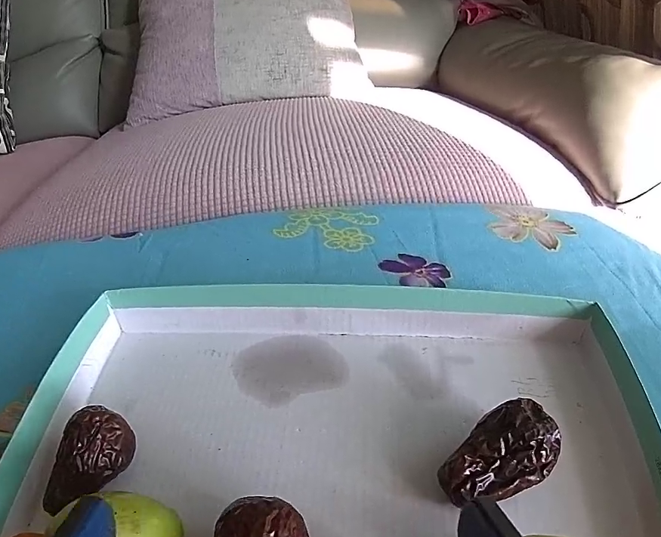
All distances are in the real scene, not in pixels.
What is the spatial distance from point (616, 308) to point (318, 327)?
0.686 feet

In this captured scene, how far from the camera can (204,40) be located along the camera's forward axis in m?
0.691

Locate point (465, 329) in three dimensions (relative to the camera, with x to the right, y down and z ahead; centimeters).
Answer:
(7.6, 3.2, 25.2)

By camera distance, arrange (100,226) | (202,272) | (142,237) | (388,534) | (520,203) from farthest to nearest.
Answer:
(520,203)
(100,226)
(142,237)
(202,272)
(388,534)

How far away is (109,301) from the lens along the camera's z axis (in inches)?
9.89

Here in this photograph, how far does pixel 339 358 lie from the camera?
0.792 feet

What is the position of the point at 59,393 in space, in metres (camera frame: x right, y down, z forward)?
(-0.138, 0.058, 0.200)

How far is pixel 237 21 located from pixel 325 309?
64.7 centimetres

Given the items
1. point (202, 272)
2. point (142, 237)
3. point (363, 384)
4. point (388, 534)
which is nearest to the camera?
point (388, 534)

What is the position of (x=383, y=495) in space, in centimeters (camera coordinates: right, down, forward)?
(2.4, 9.2, 17.4)

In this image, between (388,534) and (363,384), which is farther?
(363,384)

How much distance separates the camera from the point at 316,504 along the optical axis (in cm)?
17.0

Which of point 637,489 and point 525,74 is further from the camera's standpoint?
point 525,74

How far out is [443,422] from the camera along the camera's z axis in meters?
0.205

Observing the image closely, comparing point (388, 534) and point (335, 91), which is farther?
point (335, 91)

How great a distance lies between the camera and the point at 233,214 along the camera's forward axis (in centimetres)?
42.5

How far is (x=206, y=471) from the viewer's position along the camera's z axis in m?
0.183

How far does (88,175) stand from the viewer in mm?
516

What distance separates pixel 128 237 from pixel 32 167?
0.491 meters

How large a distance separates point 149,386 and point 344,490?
11.8 centimetres

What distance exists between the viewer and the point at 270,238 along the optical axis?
353mm

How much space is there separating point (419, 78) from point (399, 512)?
2.900 ft

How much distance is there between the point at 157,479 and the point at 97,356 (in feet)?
0.302
